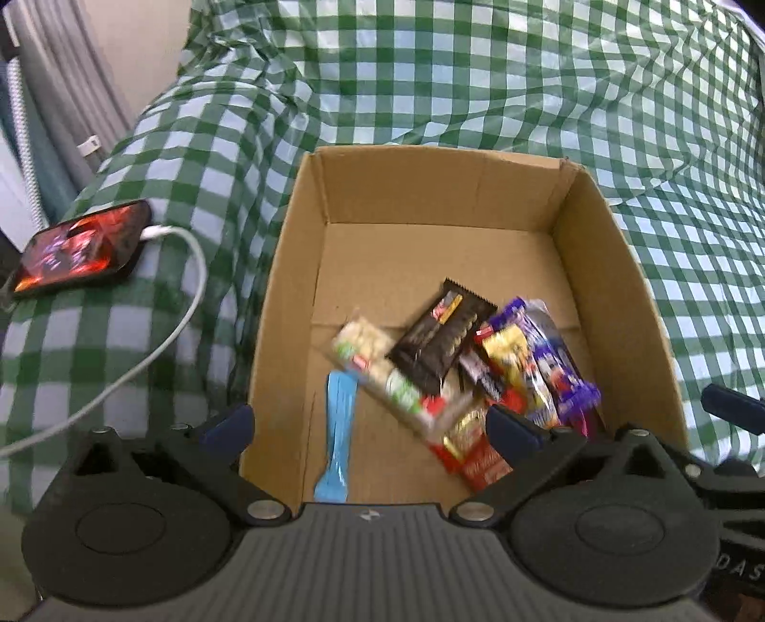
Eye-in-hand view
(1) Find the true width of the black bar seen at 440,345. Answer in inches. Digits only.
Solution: 1.8
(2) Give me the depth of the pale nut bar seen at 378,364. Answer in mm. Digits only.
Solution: 275
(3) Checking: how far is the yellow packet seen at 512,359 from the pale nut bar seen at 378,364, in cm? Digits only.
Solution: 10.3
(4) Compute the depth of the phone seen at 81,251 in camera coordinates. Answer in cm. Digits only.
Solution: 20.6
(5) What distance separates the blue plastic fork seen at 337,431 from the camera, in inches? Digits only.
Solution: 10.7
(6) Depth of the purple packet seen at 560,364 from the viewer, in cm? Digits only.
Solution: 24.8
